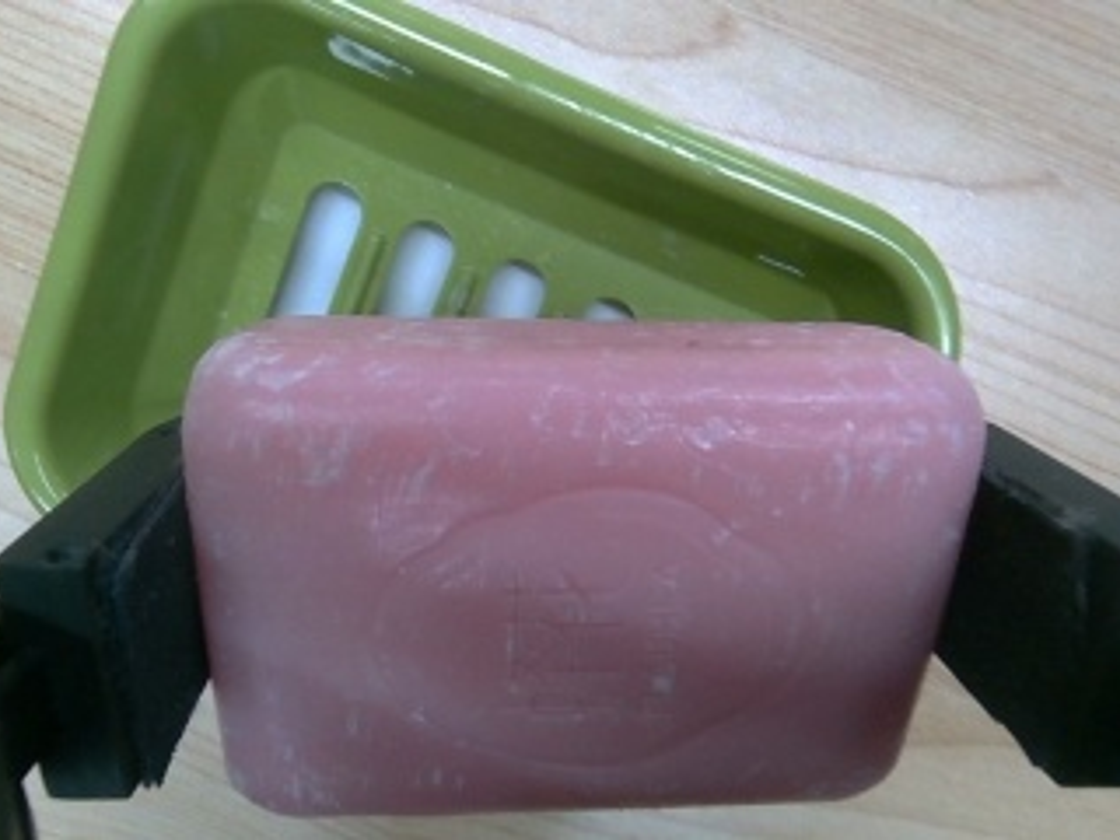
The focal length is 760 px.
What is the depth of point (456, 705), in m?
0.07
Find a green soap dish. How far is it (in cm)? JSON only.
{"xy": [316, 131], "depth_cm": 12.9}
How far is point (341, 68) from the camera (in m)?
0.11
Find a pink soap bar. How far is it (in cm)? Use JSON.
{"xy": [579, 537], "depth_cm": 6.5}
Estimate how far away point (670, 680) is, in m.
0.07
